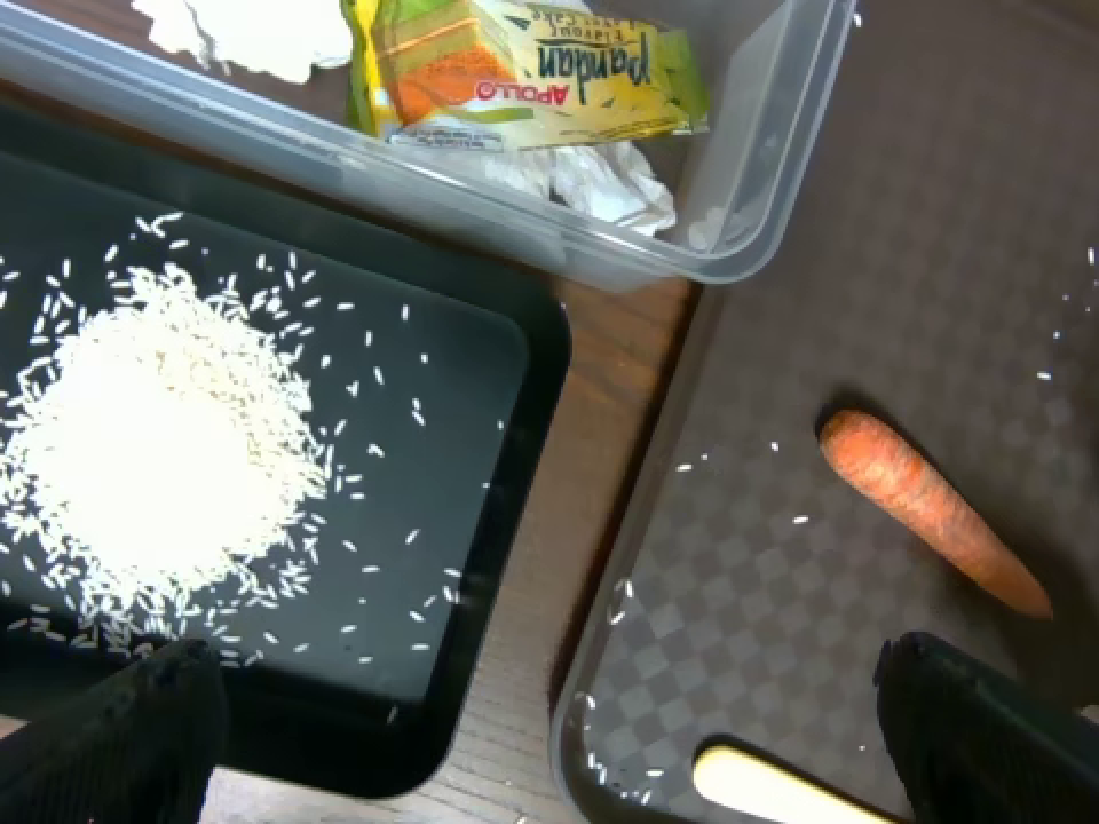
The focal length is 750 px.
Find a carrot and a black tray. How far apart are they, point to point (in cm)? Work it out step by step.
Carrot: pixel (873, 458), depth ≈ 30.1 cm
Black tray: pixel (344, 722), depth ≈ 28.5 cm
Difference across the image ≈ 23.3 cm
Depth difference = 30.1 − 28.5 = 1.6 cm
Distance = √(difference across the image² + depth difference²) = √(23.3² + 1.6²) = 23.4 cm
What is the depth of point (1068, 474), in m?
0.33
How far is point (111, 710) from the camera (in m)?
0.07
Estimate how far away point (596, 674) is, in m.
0.30
